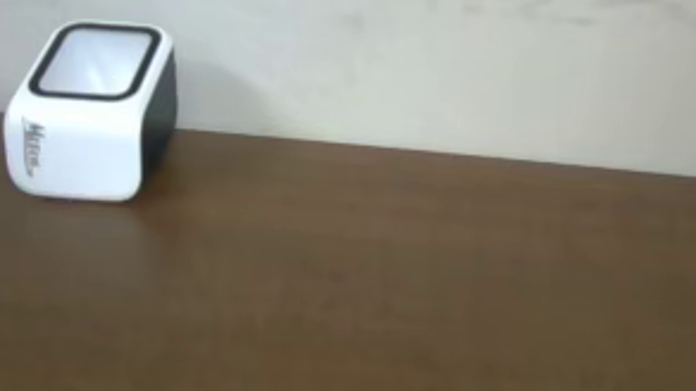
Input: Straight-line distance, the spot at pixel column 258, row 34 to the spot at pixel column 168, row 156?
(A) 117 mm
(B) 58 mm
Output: A
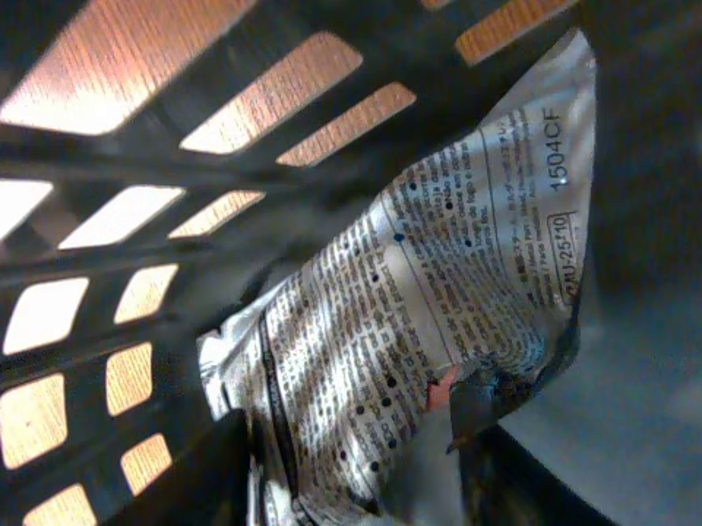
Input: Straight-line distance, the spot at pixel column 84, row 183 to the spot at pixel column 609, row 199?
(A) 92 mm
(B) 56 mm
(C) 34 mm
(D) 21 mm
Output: A
